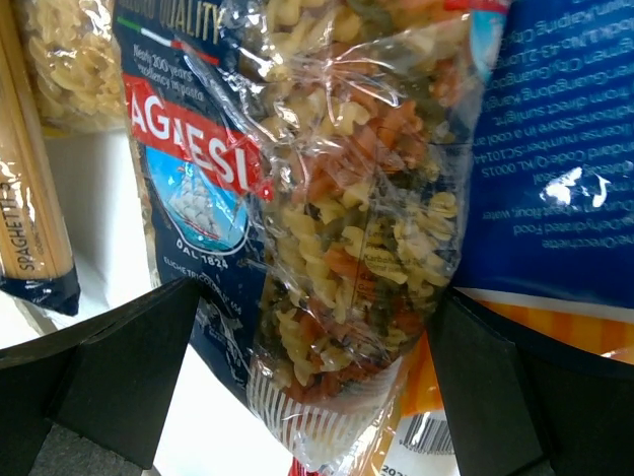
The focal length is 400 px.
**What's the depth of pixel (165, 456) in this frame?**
301 millimeters

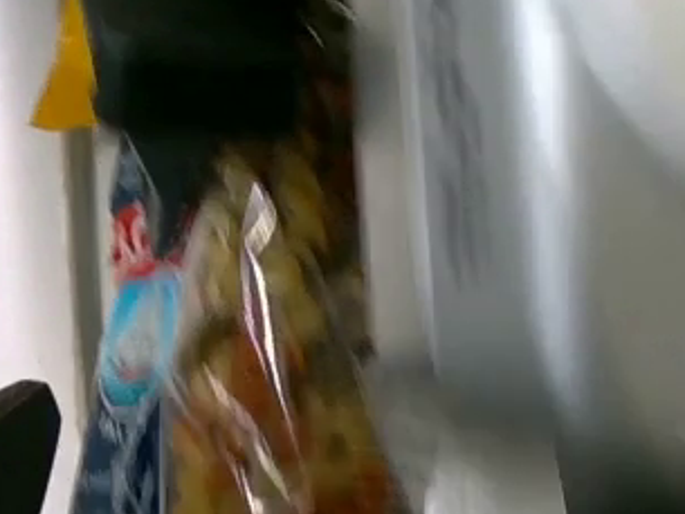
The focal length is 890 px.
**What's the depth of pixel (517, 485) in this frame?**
304 millimeters

